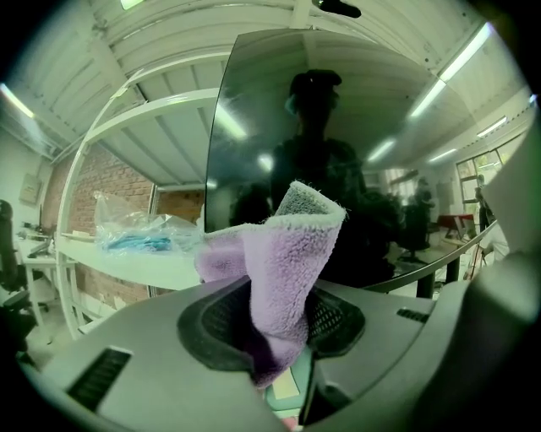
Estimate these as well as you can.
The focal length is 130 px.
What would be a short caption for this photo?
Gripper at work near a glossy screen
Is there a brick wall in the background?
Yes, on the left
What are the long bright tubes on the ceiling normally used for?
Lighting the room
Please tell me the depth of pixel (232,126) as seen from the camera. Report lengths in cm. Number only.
12.9
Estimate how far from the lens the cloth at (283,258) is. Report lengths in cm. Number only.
5.6
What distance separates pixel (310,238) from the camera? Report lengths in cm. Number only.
5.3
